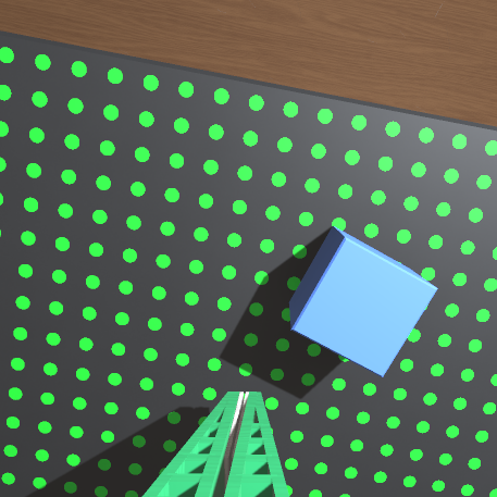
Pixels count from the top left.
Aligning the TCP with the block requires a shift to the right.
The horizontal and vertical correction to target the spot at pixel (447, 462) is 9.0 cm right and 4.3 cm down.
Along the tool axis, the spot at pixel (447, 462) sits beyond the tool tip by 3.1 cm.
For the arm to point straight at the block, its up/down shift in the gripper's own frame is 4.5 cm up.
